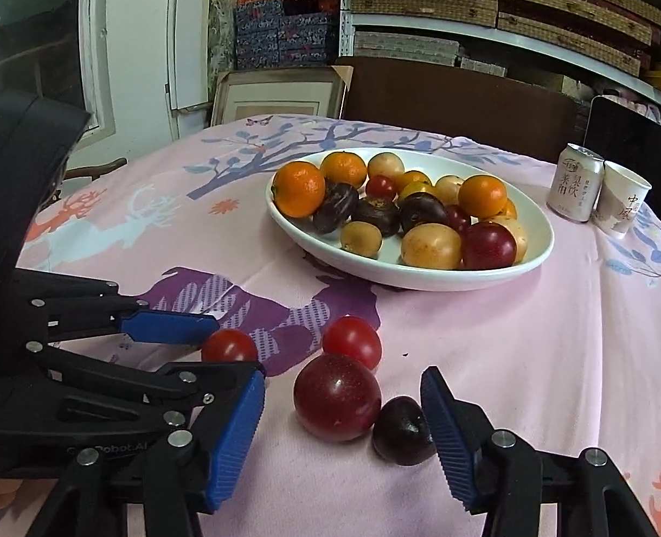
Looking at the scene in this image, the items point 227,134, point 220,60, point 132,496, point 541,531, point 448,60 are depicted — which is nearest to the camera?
point 132,496

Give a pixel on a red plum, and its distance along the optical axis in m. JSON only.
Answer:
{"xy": [336, 397], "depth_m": 0.126}

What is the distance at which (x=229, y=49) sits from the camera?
133.2 cm

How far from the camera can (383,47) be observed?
41.53 inches

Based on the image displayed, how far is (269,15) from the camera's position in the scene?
118.6 cm

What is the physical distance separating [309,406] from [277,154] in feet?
1.297

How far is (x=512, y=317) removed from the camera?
0.673 ft

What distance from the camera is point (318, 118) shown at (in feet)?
2.100

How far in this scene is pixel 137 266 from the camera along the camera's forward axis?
0.249 m

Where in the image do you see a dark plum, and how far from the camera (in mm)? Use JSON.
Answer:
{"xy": [404, 432], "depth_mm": 123}

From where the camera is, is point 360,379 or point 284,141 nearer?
point 360,379

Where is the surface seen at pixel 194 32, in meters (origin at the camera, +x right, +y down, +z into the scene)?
(-0.613, -1.065, 1.130)

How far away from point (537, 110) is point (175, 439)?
3.985ft

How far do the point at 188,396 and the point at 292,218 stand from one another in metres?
0.185

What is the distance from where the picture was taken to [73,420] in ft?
0.232

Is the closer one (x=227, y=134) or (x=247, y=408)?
(x=247, y=408)

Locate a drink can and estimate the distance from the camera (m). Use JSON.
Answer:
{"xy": [573, 189], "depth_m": 0.319}

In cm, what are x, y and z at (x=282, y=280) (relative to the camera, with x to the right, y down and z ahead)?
(-3.4, 0.8, 23.4)

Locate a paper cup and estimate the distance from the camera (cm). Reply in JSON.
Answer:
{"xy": [622, 204], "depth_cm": 28.3}

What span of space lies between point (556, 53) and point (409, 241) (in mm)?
1113

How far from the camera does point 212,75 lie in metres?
1.334
